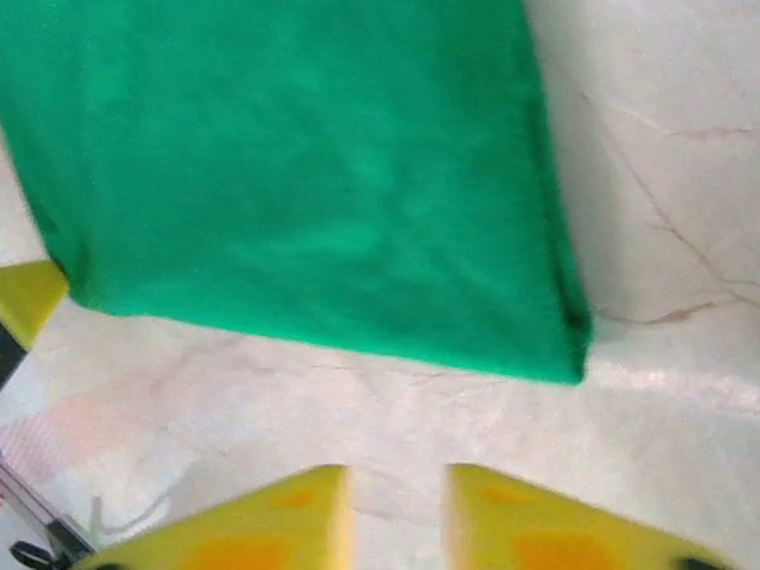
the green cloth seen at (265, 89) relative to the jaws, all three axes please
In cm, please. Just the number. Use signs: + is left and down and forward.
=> 3.1, -4.3, 8.5
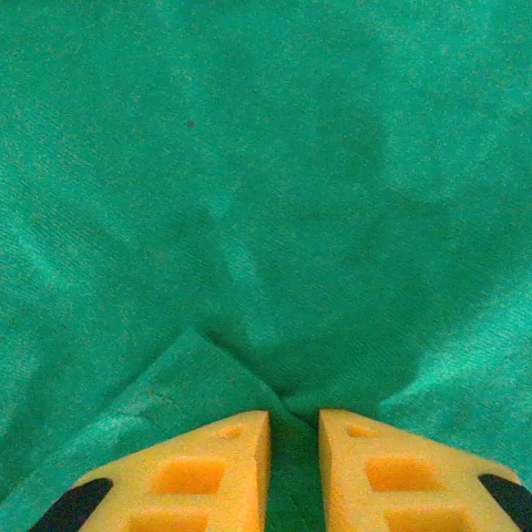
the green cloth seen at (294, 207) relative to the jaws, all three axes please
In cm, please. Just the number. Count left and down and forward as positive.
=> 0.0, -4.7, 1.0
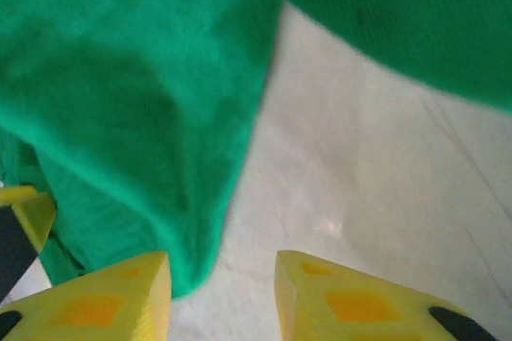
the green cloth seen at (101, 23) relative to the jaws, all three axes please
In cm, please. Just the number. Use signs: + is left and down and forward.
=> 4.1, -4.7, 6.5
